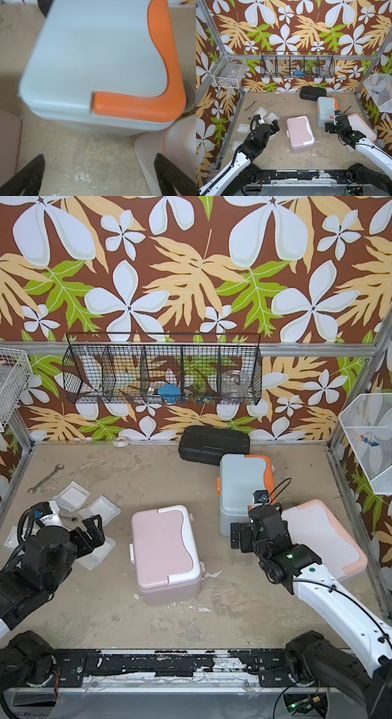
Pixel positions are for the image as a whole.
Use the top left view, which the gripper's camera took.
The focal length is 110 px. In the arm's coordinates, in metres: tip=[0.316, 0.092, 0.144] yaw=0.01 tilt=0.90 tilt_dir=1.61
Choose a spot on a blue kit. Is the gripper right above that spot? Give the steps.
Blue kit: at (95, 59)
Where the gripper would land: (101, 156)
Offset right in the image ≈ -0.003 m
Offset up in the image ≈ 0.081 m
Image right, in the arm's axes = (cos(yaw), sin(yaw)) = (cos(0.01), sin(0.01)) = (1.000, 0.010)
Image up, in the arm's axes = (-sin(yaw), cos(yaw)) = (-0.010, 1.000)
Move = offset right × image right + offset up × image up = -0.003 × (1.000, 0.010) + 0.081 × (-0.010, 1.000) = (-0.004, 0.081) m
Goal = tip + move = (0.316, 0.092) + (-0.004, 0.081) = (0.312, 0.173) m
Length of the move = √((-0.004)² + 0.081²) = 0.081 m
Lined up (within 0.02 m)? 0.081 ≥ 0.02, so no
